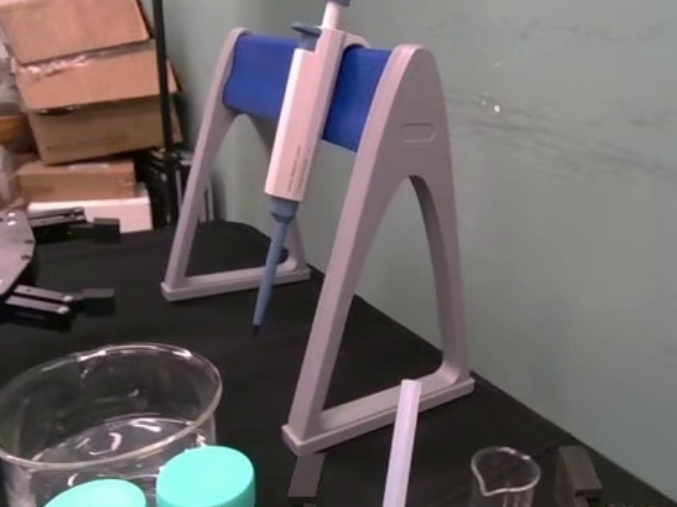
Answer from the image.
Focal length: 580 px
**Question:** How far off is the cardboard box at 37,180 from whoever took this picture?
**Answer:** Approximately 159.8 centimeters.

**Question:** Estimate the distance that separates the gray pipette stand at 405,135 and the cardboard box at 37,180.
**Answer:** Approximately 161.9 centimeters.

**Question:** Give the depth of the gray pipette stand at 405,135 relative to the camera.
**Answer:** Approximately 36.3 centimeters.

